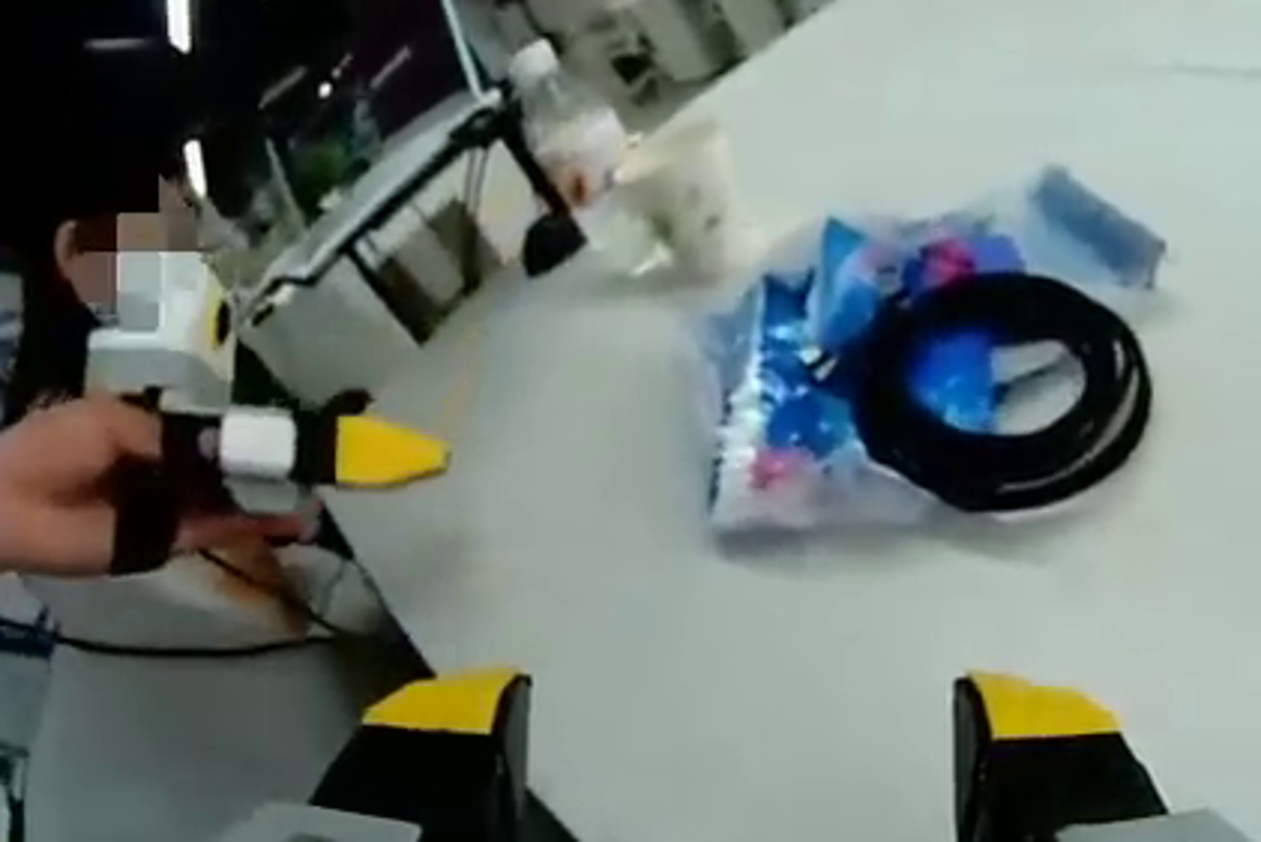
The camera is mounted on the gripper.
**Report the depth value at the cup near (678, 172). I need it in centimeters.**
roughly 34.1 centimeters

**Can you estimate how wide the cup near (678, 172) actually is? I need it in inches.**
roughly 2.5 inches

